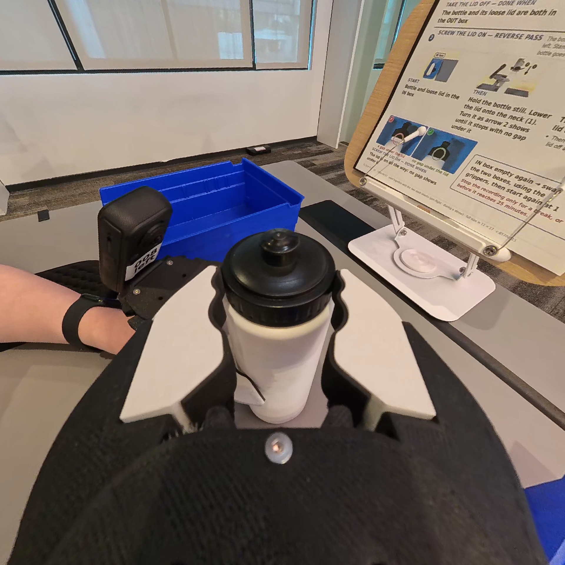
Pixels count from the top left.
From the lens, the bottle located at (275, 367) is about 154 millimeters away.
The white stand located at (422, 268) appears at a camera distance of 424 millimeters.
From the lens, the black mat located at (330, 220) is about 545 millimeters away.
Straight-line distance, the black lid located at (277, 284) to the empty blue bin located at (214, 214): 473 millimeters.
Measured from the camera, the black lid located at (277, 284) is 121 millimeters away.
